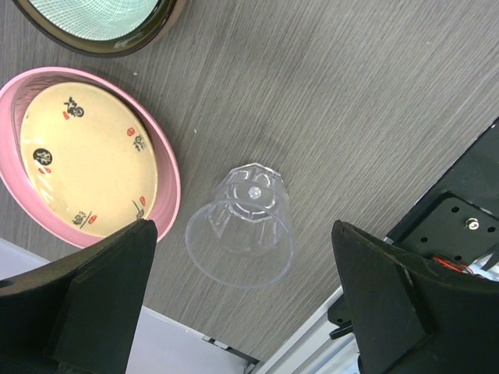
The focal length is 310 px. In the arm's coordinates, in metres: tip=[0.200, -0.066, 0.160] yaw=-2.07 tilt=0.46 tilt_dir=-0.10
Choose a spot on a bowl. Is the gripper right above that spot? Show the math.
Bowl: at (25, 86)
Going straight down, the gripper lands at: (275, 139)
Error right in the picture ≈ -0.221 m
Error up in the picture ≈ 0.044 m
Picture right, in the arm's axes = (cos(yaw), sin(yaw)) = (cos(-2.07), sin(-2.07)) = (-0.479, -0.878)
Picture up, in the arm's axes = (-sin(yaw), cos(yaw)) = (0.878, -0.479)
Move = error right × picture right + error up × picture up = -0.221 × (-0.479, -0.878) + 0.044 × (0.878, -0.479) = (0.144, 0.173) m
Target = tip + move = (0.200, -0.066) + (0.144, 0.173) = (0.344, 0.107) m
Length of the move = √(0.144² + 0.173²) = 0.225 m
Lined up (within 0.02 m)? 0.225 ≥ 0.02, so no
